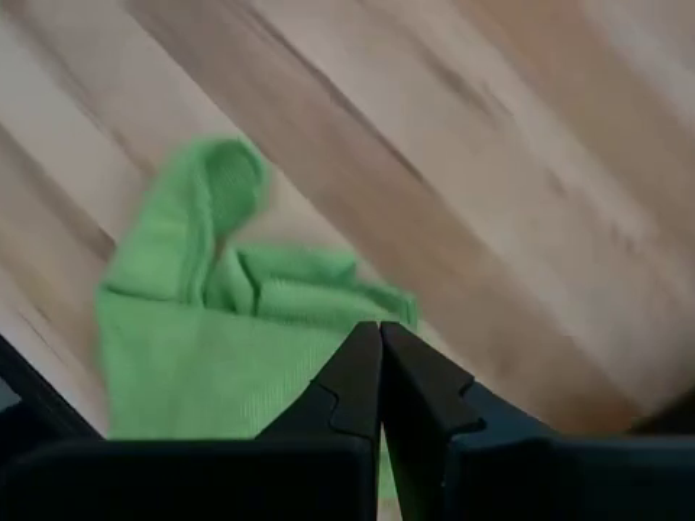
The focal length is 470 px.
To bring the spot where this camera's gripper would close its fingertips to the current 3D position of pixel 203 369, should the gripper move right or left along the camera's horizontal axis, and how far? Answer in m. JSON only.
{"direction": "left", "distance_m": 0.071}

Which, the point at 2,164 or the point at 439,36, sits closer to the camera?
the point at 439,36

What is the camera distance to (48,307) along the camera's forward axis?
258 mm

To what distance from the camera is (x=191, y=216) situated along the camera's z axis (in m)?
0.214

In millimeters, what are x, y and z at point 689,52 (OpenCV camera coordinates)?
(132, -80, 184)

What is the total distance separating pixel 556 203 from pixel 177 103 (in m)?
0.178

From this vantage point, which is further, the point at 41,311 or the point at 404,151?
the point at 41,311

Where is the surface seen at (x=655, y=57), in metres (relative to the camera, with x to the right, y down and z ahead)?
(0.120, -0.080, 0.186)

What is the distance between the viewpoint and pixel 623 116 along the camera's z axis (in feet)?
0.630

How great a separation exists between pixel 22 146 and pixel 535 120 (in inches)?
9.84

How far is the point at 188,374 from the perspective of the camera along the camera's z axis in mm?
205

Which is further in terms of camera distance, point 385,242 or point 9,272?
point 9,272

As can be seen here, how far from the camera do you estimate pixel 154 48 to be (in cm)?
21.7

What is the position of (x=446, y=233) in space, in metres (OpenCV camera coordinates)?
(0.045, -0.012, 0.214)

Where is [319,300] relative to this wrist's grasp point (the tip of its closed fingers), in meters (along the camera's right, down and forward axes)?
(-0.021, -0.001, 0.101)

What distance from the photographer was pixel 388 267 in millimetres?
221

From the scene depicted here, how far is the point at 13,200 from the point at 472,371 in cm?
25.4

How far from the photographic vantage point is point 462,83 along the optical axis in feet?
0.653

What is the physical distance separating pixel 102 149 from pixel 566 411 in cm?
25.9

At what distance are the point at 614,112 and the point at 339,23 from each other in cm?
11.9

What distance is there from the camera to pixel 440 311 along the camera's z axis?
222 millimetres

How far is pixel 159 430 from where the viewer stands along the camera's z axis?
0.205m

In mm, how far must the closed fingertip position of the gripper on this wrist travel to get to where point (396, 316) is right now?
105

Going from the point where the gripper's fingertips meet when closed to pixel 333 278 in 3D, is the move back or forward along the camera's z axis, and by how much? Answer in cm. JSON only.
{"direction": "forward", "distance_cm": 10.6}

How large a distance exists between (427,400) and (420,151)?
15.6 centimetres
